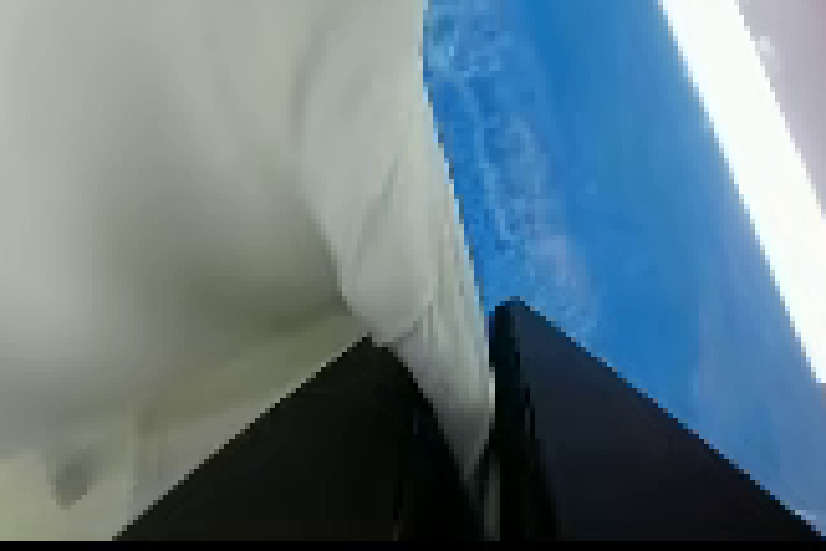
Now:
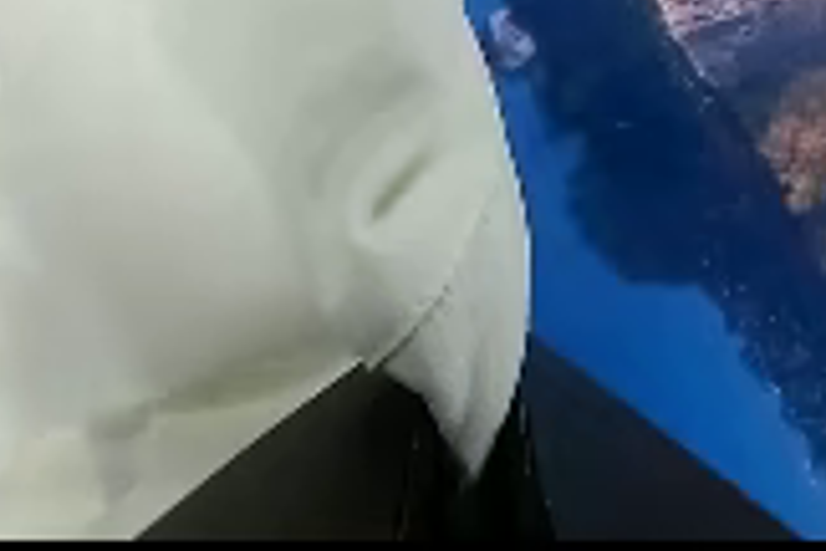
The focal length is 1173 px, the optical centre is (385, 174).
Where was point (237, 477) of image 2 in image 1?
on the gripper
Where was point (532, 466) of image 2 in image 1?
on the gripper
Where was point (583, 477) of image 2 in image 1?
on the gripper
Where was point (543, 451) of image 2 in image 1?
on the gripper
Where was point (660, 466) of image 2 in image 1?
on the gripper
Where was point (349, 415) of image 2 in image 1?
on the gripper
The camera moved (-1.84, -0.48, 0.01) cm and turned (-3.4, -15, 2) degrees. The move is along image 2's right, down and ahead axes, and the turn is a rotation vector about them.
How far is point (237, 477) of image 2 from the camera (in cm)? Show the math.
Match in image 1: it moves with the camera, so can't triangulate
Estimated depth ≈ 11.5 cm
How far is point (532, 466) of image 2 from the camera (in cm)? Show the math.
Match in image 1: it moves with the camera, so can't triangulate
Estimated depth ≈ 12.2 cm
